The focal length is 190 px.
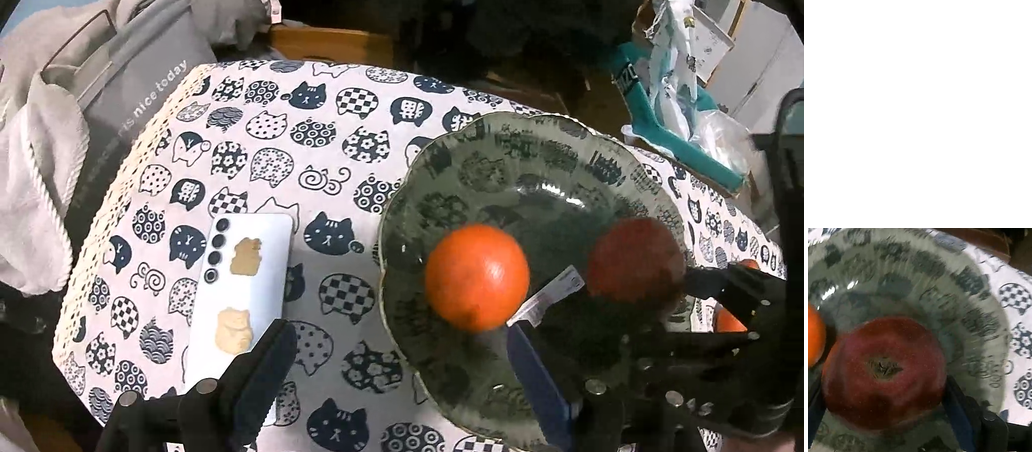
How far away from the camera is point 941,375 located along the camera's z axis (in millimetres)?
91

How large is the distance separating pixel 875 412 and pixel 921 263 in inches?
6.83

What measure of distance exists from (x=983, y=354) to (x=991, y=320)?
0.037m

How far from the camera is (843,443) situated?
6.02 inches

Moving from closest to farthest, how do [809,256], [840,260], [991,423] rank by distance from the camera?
[991,423] < [809,256] < [840,260]

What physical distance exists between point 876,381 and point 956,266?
171mm

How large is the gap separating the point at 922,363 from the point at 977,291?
0.468 feet

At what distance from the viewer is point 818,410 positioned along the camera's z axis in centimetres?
8.0

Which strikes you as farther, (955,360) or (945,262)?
(945,262)

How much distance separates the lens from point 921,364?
0.267 ft

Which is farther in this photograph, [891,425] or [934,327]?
[934,327]

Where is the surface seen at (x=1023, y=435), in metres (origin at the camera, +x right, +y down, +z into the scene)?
(0.050, 0.044, 0.069)

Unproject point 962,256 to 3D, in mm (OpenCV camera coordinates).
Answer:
(53, -96, 200)

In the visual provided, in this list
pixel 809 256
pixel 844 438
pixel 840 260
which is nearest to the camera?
pixel 844 438

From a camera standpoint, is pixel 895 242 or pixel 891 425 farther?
pixel 895 242

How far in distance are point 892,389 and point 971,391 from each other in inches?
4.16

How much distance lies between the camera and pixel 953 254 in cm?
20.0

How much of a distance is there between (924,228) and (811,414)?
0.757ft

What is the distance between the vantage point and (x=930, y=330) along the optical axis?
185mm

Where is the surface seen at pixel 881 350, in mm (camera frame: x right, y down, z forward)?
(-16, 5, 78)

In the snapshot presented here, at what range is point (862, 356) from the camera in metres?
0.076

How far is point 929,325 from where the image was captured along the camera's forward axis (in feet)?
0.612

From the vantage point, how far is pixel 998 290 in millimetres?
192
